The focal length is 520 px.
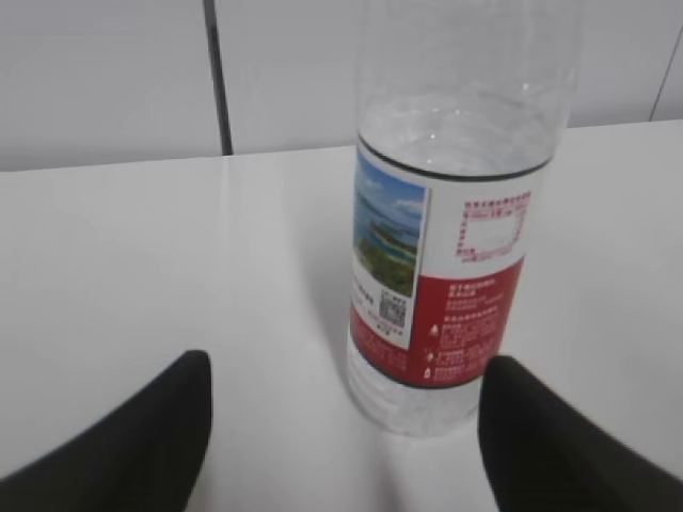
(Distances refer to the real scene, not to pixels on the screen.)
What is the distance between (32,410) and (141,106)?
9.01 inches

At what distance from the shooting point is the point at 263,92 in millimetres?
393

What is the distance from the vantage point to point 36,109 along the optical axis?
1.165 feet

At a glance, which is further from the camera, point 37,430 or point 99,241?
point 99,241

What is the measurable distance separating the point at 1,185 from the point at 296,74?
210 mm

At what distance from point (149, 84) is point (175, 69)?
20mm

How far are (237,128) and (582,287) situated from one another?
0.266 m

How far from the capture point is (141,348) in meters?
0.237

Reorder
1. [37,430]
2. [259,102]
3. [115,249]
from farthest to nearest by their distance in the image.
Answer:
[259,102], [115,249], [37,430]

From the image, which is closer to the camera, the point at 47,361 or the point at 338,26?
the point at 47,361

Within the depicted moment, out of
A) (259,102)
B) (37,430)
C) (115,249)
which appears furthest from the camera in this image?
(259,102)

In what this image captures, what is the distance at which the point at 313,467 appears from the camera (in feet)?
0.639

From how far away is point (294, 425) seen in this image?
0.685 feet

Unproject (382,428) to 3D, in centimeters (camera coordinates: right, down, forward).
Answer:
(1.5, 7.5, 21.1)

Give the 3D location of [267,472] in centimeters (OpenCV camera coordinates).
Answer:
(-2.8, 8.4, 19.1)

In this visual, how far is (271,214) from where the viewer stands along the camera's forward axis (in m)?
0.334

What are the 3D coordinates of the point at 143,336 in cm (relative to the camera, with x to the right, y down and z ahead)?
(-9.3, 4.4, 24.2)

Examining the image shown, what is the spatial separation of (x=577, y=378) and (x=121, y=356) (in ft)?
0.662

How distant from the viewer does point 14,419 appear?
0.664 feet

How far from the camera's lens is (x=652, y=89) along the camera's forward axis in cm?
48.2

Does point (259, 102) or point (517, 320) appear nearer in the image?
point (517, 320)

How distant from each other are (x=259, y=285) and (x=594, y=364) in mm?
167

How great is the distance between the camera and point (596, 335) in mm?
259
